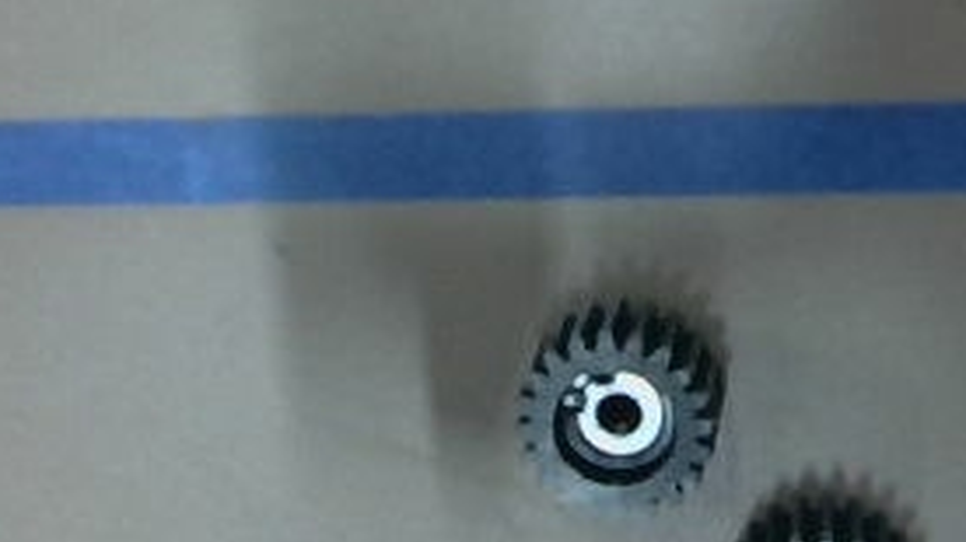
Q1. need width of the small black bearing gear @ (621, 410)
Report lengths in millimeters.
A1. Close to 22 millimeters.

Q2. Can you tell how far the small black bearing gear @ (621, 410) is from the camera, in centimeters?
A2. It's 17.6 centimeters away.

